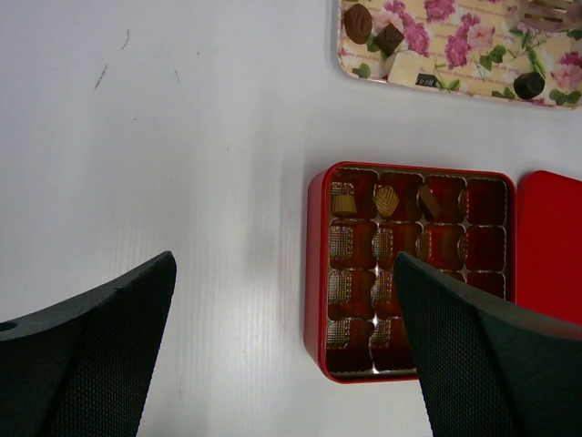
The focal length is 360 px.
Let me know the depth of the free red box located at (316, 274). 0.304 meters.
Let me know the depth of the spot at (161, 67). 0.321 meters.
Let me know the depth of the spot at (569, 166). 0.403 meters.
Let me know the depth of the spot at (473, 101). 0.382 meters.
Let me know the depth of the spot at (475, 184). 0.334 meters.
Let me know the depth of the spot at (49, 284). 0.297 meters.
